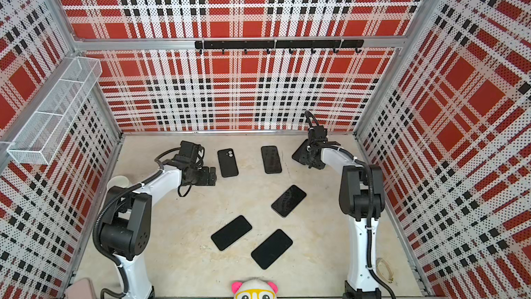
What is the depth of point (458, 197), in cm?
73.6
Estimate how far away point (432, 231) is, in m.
0.833
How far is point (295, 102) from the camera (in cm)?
116.5
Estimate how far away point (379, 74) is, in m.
1.031
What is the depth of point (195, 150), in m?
0.805
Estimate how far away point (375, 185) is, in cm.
64.2
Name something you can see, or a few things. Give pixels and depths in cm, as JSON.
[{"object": "black phone", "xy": [239, 226], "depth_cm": 93.0}, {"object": "black phone case", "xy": [229, 166], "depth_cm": 110.0}, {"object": "black phone", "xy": [277, 242], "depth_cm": 89.5}]
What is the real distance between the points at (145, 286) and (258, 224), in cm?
44.2
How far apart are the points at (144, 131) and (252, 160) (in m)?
0.570
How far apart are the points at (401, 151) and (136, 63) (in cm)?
108.0
